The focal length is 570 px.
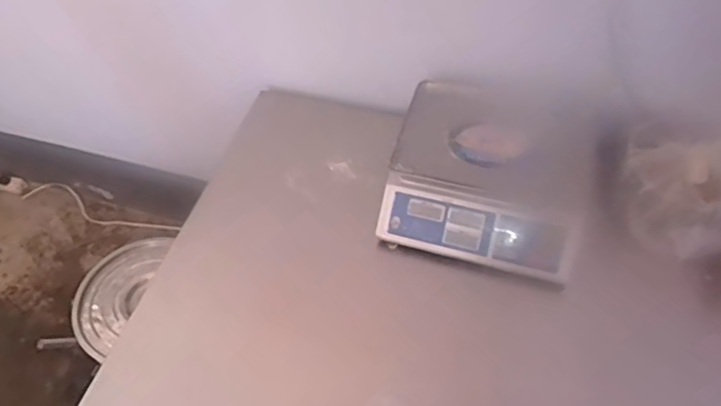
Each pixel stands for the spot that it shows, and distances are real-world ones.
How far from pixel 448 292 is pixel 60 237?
64.83 inches

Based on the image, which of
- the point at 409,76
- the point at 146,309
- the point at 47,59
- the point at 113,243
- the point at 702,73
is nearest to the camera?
the point at 702,73

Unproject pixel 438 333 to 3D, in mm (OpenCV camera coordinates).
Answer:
(141, 237, 1030)

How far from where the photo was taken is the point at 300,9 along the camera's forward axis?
1237 mm

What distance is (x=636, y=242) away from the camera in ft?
3.159

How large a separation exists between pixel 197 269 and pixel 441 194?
478 millimetres

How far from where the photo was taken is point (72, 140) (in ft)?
6.520

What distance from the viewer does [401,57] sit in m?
1.206

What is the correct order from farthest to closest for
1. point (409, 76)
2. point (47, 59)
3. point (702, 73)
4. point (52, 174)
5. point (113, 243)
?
point (52, 174) → point (113, 243) → point (47, 59) → point (409, 76) → point (702, 73)

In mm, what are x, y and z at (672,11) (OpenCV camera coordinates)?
(440, -270, 801)

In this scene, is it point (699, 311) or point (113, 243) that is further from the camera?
point (113, 243)

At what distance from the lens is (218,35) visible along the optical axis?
1.395 m

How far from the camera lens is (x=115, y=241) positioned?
208.7cm

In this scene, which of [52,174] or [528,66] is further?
[52,174]

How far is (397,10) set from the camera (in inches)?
43.92

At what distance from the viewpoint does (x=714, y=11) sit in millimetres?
750

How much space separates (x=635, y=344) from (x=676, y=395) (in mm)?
97

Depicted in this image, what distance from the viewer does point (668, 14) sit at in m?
0.809

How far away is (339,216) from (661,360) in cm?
60.0

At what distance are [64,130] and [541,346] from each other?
172.0 cm

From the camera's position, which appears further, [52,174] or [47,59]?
[52,174]

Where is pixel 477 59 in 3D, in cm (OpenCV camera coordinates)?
(22.8, -27.9, 110.8)

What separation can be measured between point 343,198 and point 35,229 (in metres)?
1.553
